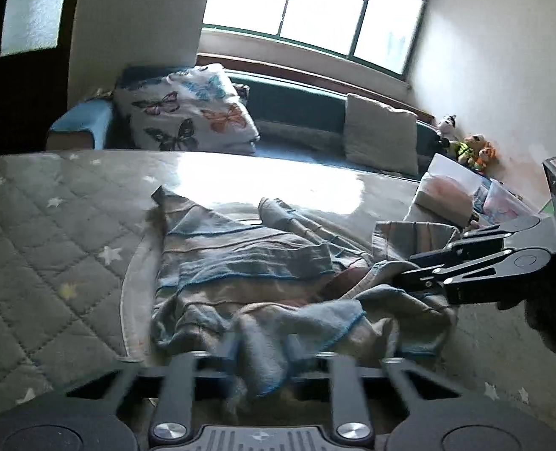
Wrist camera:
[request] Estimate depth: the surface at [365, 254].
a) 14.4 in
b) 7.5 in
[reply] a
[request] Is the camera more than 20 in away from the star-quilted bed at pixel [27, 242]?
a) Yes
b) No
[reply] b
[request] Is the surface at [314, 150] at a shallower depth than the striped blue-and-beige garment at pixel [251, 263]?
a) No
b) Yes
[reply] a
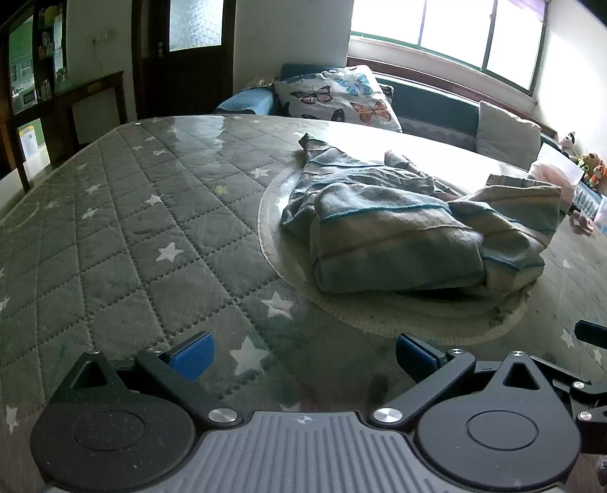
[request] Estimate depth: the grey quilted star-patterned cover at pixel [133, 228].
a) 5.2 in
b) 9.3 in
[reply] b
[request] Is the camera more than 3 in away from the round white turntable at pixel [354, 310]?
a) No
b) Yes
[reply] b
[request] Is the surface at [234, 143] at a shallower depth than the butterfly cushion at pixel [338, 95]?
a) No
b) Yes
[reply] b
